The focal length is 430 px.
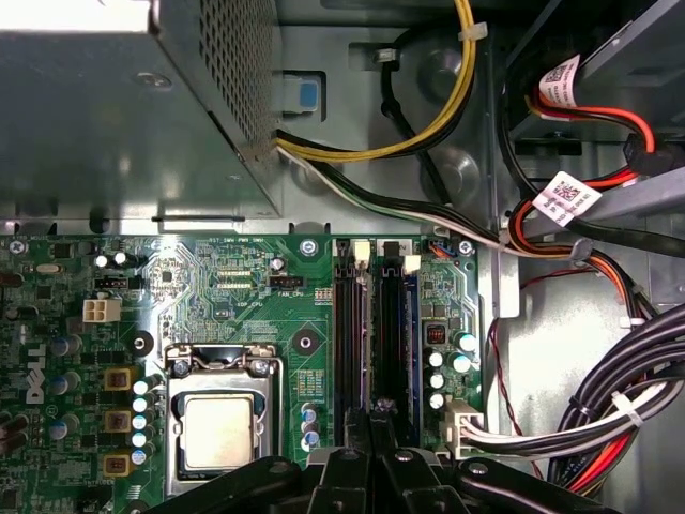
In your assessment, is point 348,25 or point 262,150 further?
point 348,25

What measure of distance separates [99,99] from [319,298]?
5.26 inches

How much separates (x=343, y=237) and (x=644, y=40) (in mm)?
128

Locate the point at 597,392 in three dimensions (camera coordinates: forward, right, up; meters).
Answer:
(0.150, 0.092, -0.046)

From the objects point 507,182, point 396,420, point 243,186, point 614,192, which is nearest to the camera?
point 614,192

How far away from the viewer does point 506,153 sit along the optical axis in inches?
5.65

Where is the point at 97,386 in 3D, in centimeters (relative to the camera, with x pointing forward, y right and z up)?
(19.1, -11.1, -5.6)

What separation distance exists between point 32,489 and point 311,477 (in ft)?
0.540

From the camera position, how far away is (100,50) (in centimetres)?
6.1

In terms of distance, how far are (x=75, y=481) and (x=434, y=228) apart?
0.199 m

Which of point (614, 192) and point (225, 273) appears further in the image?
point (225, 273)

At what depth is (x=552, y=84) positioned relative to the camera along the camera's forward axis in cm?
14.8

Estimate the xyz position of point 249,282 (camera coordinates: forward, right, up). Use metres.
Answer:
(0.197, -0.042, -0.009)

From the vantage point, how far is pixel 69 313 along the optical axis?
19.3 cm

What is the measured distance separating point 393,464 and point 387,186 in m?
0.139

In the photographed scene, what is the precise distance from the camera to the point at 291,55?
0.705ft

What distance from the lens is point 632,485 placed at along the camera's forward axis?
0.214 meters

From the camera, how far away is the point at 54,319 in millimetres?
192

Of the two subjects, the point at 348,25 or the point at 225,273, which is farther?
the point at 348,25

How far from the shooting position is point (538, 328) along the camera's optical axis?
21.5cm

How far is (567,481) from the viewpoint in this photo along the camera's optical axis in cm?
14.7

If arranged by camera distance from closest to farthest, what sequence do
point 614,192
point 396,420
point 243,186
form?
point 614,192 → point 243,186 → point 396,420

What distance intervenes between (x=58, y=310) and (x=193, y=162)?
0.420 feet
